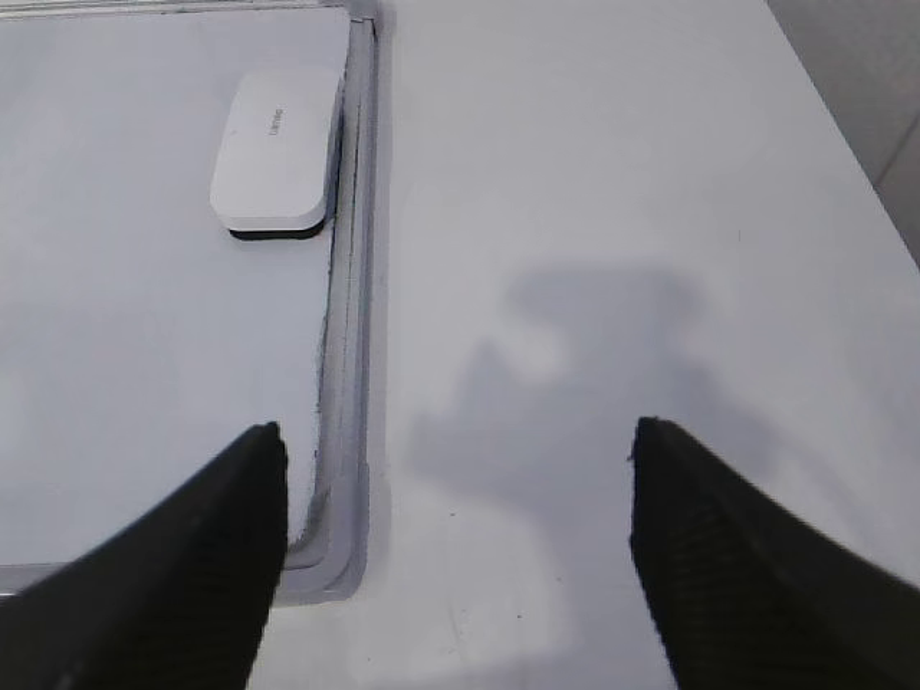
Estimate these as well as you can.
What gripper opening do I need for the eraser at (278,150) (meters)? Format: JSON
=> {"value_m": 0.064}
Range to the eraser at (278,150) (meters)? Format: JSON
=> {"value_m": 0.399}
